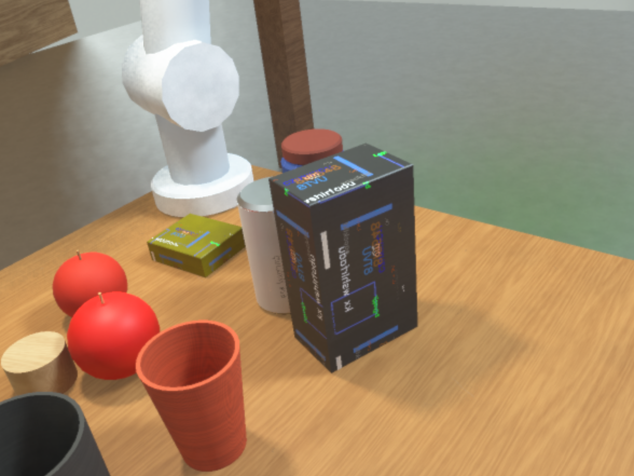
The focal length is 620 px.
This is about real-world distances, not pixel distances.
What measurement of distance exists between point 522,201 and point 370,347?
1740 millimetres

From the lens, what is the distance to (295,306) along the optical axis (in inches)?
21.33

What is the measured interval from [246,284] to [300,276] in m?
0.163

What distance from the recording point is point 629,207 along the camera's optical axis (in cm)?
202.3

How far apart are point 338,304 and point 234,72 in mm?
377

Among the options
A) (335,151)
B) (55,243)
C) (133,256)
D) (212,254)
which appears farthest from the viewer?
(55,243)

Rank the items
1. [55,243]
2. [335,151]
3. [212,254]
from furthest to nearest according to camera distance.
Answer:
1. [55,243]
2. [212,254]
3. [335,151]

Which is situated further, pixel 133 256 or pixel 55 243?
pixel 55 243

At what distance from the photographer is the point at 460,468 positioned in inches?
17.05

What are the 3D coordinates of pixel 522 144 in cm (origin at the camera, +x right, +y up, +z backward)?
(84.5, 38.6, -253.7)

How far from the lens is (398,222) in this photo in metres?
0.501

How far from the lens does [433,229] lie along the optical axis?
713mm

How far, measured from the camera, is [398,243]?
510mm

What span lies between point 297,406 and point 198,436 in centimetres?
9.8

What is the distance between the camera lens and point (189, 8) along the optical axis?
0.707 m

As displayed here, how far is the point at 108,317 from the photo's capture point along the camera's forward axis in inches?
20.38

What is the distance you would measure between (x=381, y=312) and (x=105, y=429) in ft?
0.811

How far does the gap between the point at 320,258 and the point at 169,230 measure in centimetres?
30.9

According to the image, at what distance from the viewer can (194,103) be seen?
2.407 ft

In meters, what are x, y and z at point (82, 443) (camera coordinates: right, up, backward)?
(-0.148, -0.129, -0.389)

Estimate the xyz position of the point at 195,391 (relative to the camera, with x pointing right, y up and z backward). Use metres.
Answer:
(-0.079, -0.100, -0.401)

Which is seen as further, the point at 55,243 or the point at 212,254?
the point at 55,243
